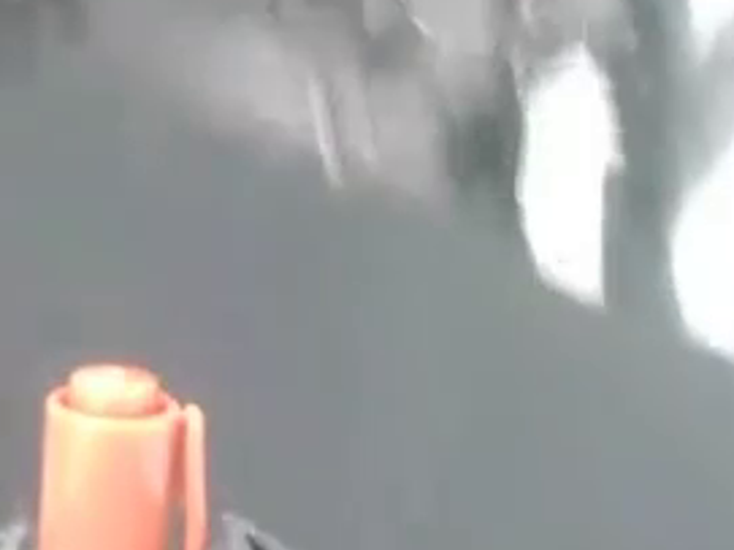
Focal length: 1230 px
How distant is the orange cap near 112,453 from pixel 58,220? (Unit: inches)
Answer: Just about 13.6 inches.
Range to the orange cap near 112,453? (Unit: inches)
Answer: It's 4.8 inches away.
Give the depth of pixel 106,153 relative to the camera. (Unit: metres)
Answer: Approximately 0.475 metres.
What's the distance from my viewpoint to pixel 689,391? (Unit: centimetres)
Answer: About 50.3 centimetres.
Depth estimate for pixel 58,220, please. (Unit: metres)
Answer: The depth is 0.452 metres.
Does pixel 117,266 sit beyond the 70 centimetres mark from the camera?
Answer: no
